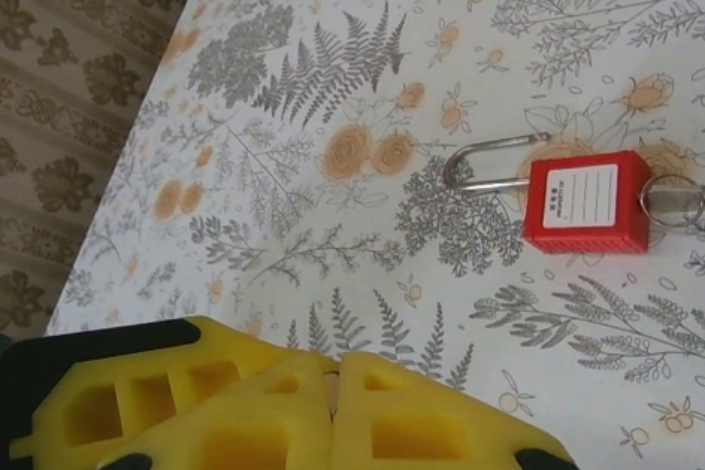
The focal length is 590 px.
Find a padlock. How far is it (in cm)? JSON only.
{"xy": [590, 202], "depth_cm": 23.8}
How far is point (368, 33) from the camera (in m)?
0.42
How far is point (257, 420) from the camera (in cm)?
7.2
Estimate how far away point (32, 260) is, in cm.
66.5
